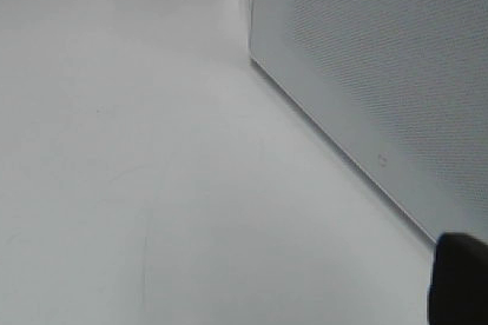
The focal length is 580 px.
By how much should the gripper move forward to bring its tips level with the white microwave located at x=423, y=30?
24 cm
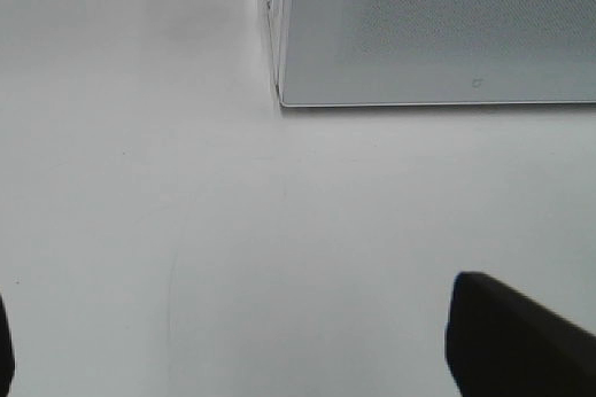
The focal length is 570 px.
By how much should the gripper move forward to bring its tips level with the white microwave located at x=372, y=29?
38 cm
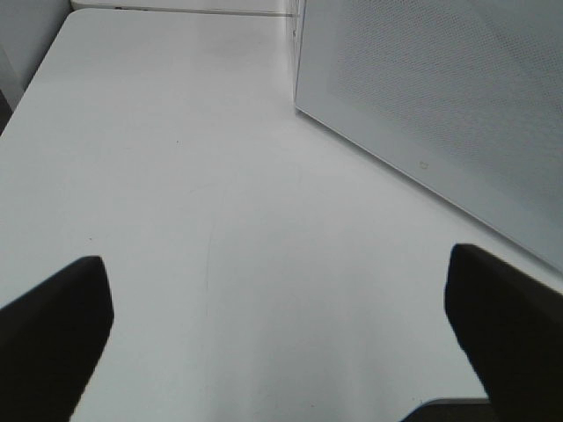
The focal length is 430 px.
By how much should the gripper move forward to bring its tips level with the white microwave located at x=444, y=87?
27 cm
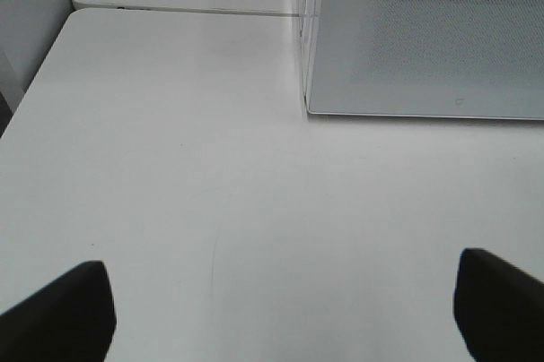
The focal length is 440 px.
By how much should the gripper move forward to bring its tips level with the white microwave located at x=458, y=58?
38 cm
